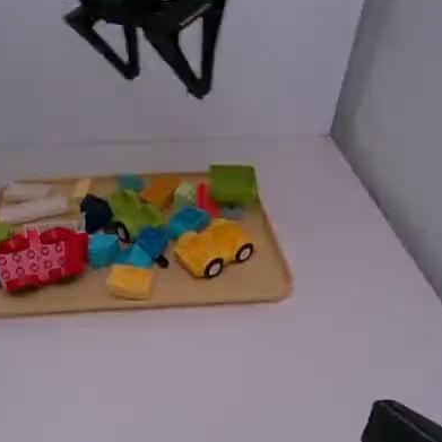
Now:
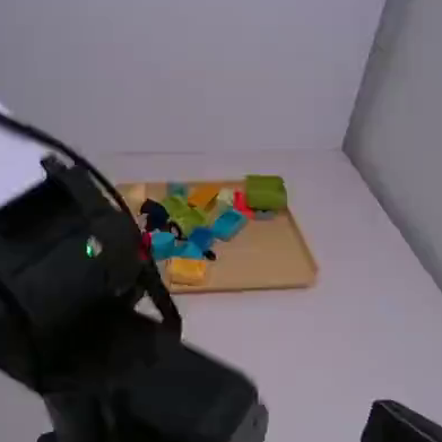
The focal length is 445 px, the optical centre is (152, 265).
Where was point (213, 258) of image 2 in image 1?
[164, 264]
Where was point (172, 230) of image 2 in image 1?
[118, 231]
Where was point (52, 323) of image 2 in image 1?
moved
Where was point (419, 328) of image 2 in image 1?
[416, 353]
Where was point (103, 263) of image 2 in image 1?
moved
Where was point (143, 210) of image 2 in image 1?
[82, 208]
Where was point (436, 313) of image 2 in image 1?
[438, 333]
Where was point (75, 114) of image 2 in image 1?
[18, 98]
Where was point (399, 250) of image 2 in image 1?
[393, 253]
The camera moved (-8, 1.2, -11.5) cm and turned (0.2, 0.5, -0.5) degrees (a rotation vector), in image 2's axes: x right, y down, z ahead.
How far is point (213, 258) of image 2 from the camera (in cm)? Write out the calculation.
Same point in image 1: (164, 264)
Lens distortion: small
Without the rotation = (164, 264) rotated by (-0.2, -0.5, 0.5) degrees = (160, 266)
Parallax in x = 160 − 213 = -53 px
Pixels from centre = 160 − 152 = 8 px
Depth = (focal length × move right − pixels from centre × move ahead) ÷ parallax = (445 × (-8) − 8 × (-11.5)) ÷ (-53) = (-3560 − (-92)) ÷ (-53) = -3468 ÷ (-53) = 65.4 cm
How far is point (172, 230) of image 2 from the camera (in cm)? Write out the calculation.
Same point in image 1: (118, 231)
Lens distortion: small
Without the rotation = (118, 231) rotated by (-0.2, -0.5, 0.5) degrees = (114, 232)
Parallax in x = 114 − 172 = -58 px
Pixels from centre = 114 − 152 = -38 px
Depth = (focal length × move right − pixels from centre × move ahead) ÷ parallax = (445 × (-8) − (-38) × (-11.5)) ÷ (-58) = (-3560 − 437) ÷ (-58) = -3997 ÷ (-58) = 68.9 cm
